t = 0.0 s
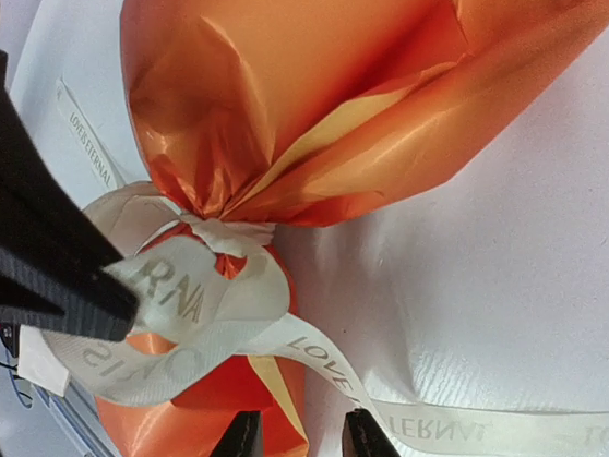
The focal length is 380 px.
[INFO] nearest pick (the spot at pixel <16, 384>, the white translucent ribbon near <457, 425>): The white translucent ribbon near <457, 425>.
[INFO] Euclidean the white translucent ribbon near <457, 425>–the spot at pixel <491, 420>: 1.6 cm.
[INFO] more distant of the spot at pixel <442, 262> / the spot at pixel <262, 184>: The spot at pixel <442, 262>.
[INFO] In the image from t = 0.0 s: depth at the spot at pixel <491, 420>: 13.9 cm.
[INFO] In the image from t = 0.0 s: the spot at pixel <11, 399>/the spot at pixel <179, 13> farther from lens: The spot at pixel <11, 399>.
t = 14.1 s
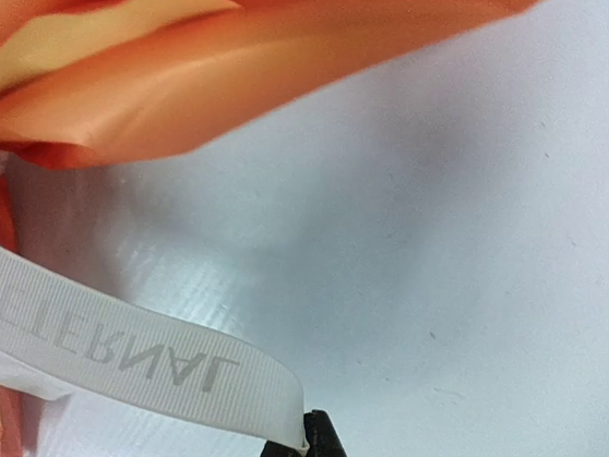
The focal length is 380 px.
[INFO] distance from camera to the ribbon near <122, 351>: 7.1 cm.
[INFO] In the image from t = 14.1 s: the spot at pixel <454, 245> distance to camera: 13.6 cm.
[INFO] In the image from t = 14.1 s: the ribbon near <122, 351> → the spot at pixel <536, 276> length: 15.4 cm.
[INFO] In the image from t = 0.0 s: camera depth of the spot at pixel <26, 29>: 43.5 cm.
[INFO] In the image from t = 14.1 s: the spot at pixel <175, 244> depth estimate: 13.3 cm.
